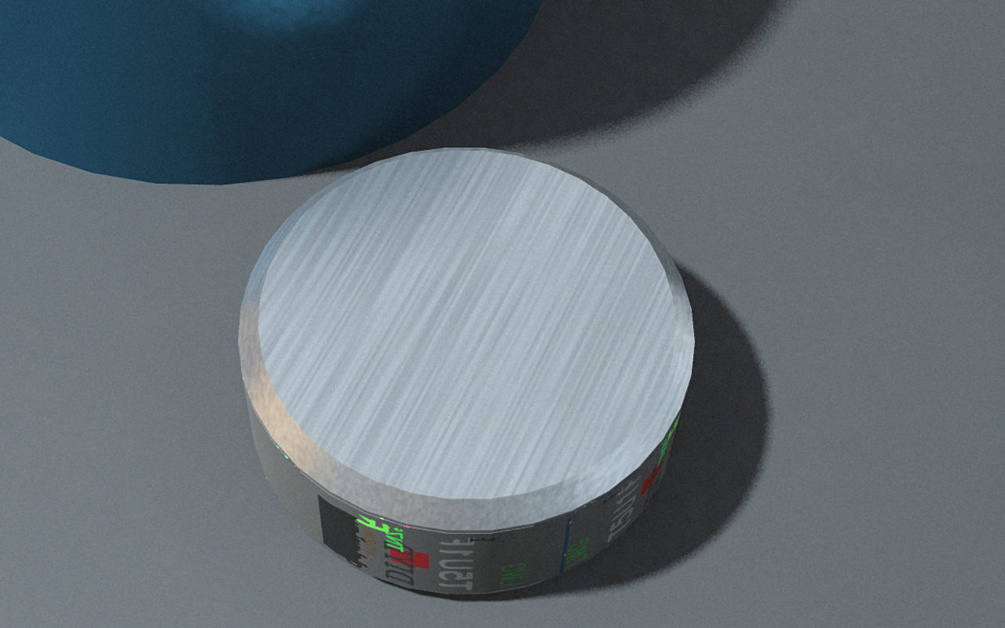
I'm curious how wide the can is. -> 0.083 meters
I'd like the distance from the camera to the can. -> 0.295 meters
